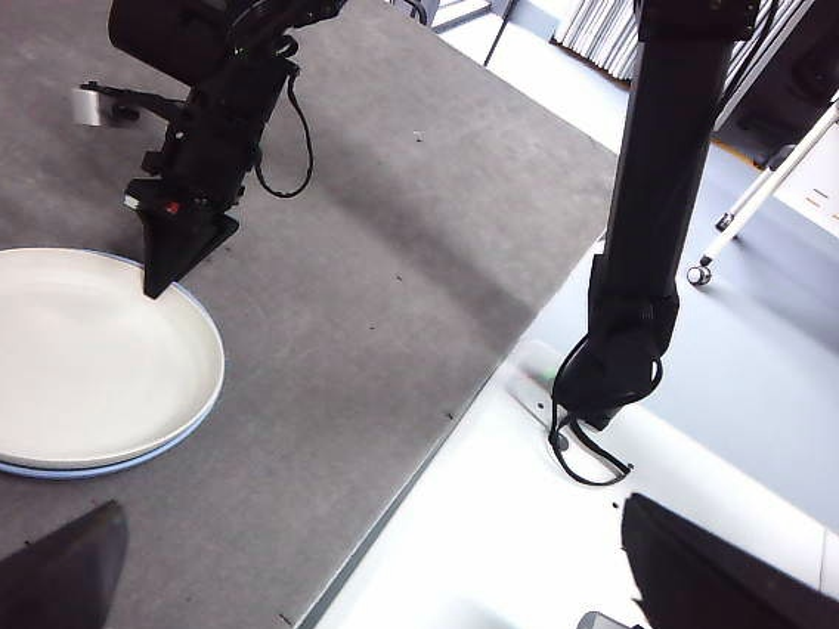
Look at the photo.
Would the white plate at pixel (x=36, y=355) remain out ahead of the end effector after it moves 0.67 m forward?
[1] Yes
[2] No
2
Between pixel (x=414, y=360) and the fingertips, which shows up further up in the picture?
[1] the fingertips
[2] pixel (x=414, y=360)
2
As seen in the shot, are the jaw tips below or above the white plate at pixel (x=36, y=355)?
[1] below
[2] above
1
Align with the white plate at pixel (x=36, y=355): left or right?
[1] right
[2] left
2
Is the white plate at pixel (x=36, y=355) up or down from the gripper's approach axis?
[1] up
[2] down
2
